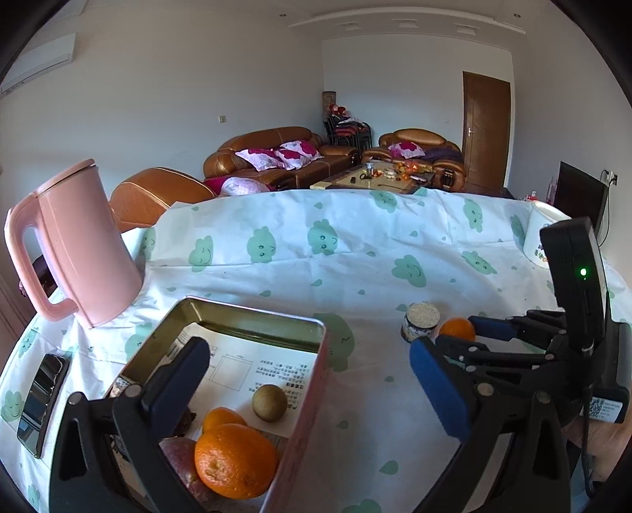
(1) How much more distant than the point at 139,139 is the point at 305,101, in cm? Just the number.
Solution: 177.8
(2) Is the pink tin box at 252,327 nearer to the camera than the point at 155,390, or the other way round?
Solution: point at 155,390
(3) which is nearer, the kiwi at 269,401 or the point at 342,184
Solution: kiwi at 269,401
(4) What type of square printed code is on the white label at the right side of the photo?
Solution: QR
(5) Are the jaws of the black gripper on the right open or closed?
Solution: Open
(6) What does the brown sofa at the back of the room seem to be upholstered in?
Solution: Leather or faux leather
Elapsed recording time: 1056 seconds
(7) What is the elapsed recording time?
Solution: The elapsed recording time is 1056 seconds.
